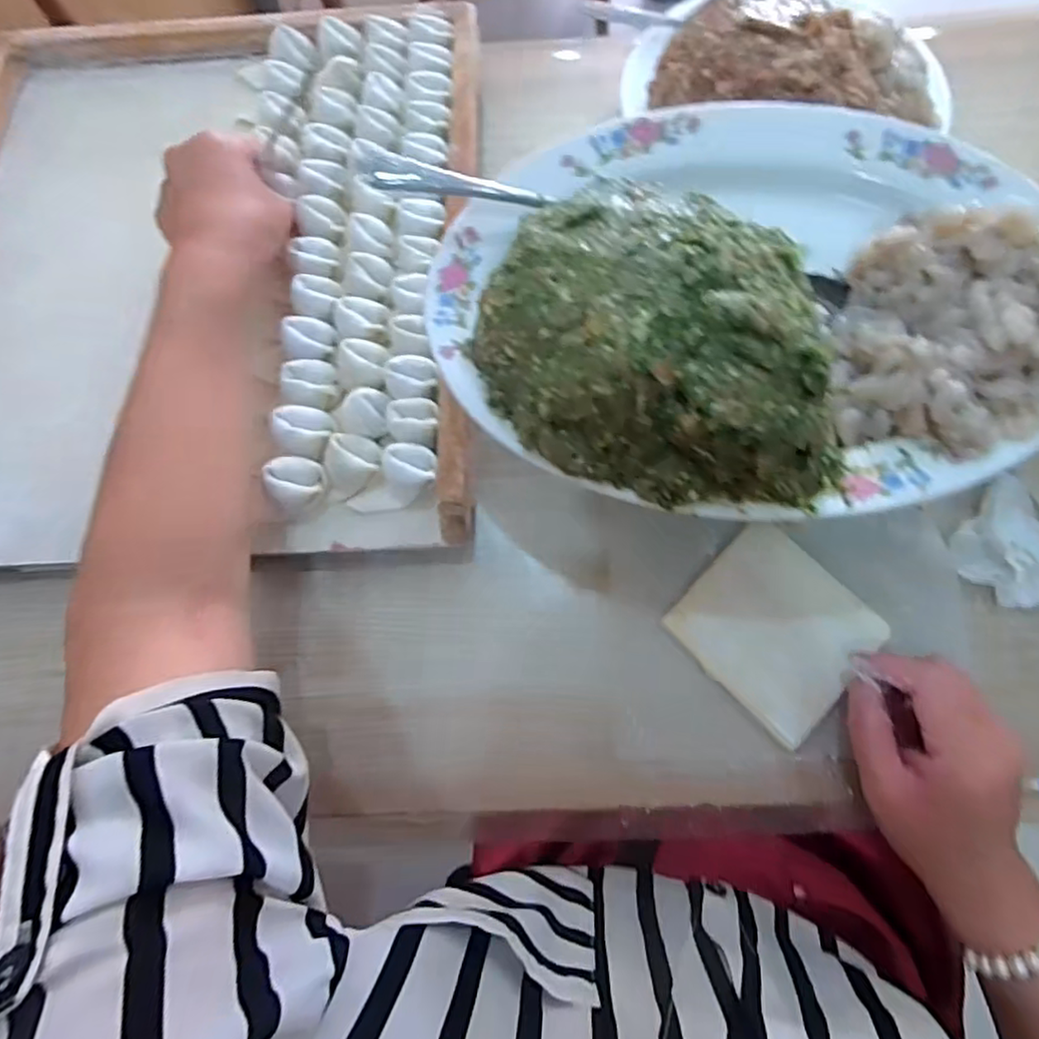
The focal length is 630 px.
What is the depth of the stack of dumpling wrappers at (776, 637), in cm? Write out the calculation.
Edges: (701, 572), (841, 696)
Actual span: about 10.9 cm
Span in pixels = sqrt((841 - 701)^2 + (696 - 572)^2) = 187 px
Distance from the camera = focal length * actual span / span in pixels = 630 * 10.9 / 187 = 36.7 cm
